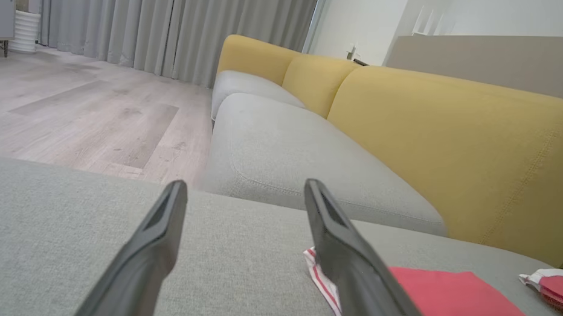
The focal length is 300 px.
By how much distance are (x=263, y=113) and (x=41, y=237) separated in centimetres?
91.6

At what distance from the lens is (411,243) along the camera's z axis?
45.7cm

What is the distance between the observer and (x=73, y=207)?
0.281 metres

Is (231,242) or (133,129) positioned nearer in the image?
(231,242)

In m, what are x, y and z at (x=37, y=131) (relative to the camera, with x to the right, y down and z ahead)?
(-1.066, -0.118, 1.154)

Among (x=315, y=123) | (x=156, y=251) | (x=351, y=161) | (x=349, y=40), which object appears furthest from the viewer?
(x=349, y=40)

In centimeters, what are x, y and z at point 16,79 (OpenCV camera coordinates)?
(-171.4, -51.6, 168.2)

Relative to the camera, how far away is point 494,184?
740 millimetres

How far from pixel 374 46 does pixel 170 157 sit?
150.4cm

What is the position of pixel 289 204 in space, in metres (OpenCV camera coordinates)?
(0.015, 0.094, 0.607)

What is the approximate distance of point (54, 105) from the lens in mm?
1485

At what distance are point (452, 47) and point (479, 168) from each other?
0.871 m

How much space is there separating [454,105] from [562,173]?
322mm

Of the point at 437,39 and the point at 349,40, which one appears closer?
the point at 437,39

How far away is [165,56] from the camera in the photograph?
3.324m

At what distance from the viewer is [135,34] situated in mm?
3176

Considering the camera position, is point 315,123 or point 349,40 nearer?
point 315,123

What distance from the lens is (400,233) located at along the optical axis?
493 millimetres

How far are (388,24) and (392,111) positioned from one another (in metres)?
1.040

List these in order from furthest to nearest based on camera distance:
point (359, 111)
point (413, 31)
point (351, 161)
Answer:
point (413, 31) → point (359, 111) → point (351, 161)

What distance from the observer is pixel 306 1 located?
3.469 metres

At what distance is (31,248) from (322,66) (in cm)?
194.5

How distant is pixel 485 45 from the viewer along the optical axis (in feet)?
4.115
